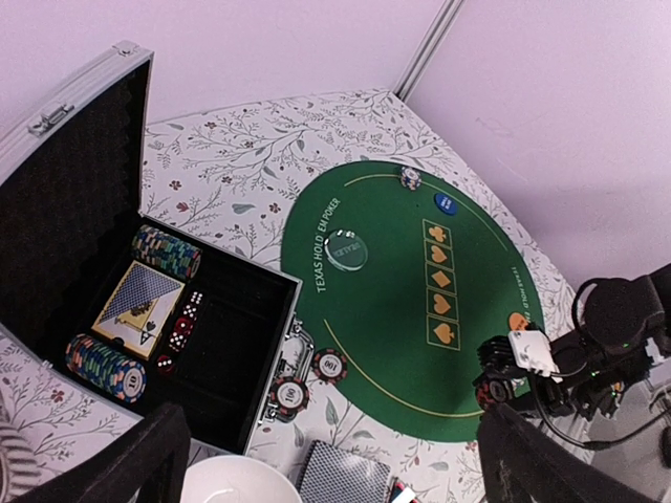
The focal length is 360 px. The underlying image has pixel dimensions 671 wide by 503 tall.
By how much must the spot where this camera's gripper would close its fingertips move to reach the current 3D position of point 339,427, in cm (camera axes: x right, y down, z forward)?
(0.7, 14.1, 25.6)

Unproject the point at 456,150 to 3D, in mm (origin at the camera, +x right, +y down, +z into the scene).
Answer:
(291, -227, 785)

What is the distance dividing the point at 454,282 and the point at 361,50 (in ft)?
1.628

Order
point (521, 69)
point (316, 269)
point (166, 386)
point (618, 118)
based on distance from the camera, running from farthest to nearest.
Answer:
1. point (521, 69)
2. point (618, 118)
3. point (316, 269)
4. point (166, 386)

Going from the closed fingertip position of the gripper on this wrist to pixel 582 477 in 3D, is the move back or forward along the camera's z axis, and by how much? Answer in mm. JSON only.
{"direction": "back", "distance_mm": 43}

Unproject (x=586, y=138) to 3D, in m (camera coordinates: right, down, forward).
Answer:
(0.521, -0.222, 0.583)

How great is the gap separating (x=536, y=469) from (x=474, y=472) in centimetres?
40.4

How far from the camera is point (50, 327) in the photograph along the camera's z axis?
25.4cm

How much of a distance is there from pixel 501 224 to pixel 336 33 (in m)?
0.496

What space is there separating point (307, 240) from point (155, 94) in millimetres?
318

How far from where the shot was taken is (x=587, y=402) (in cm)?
47.8

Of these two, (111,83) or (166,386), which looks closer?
(111,83)

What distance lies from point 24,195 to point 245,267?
25.4 centimetres

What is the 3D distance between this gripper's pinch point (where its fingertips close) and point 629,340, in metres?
0.260

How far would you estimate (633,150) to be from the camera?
512 millimetres

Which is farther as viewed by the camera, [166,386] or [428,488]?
[428,488]

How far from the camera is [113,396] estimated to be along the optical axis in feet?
0.863

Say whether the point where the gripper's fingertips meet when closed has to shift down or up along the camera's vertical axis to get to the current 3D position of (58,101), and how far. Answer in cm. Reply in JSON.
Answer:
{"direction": "up", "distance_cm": 13.6}

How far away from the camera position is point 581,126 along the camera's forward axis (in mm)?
582

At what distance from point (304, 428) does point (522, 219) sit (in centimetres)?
68.6

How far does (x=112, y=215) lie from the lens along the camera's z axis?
32.2cm

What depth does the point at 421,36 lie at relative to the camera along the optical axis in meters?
0.728

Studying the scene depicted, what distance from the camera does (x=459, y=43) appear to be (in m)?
0.710

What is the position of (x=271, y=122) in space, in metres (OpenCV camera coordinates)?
(-0.107, -0.219, 0.593)

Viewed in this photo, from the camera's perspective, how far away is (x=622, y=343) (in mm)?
210

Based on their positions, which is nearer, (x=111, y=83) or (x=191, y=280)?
(x=111, y=83)

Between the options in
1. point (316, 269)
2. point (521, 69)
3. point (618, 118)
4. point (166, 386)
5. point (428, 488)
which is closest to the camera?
point (166, 386)
